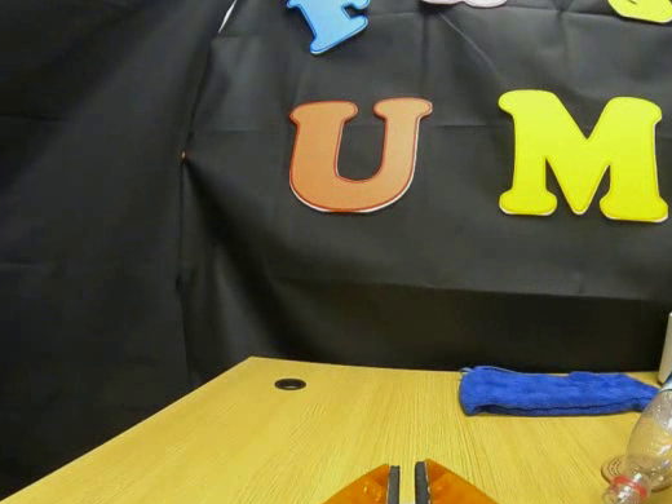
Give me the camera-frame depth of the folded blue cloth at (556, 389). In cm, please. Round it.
The depth is 54 cm.
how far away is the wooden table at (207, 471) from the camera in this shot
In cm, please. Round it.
Its depth is about 35 cm.
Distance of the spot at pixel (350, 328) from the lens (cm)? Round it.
It's about 80 cm away.
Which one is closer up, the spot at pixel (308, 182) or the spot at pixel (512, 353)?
It's the spot at pixel (512, 353).
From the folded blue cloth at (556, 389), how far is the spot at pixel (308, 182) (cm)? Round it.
Estimated: 65 cm.
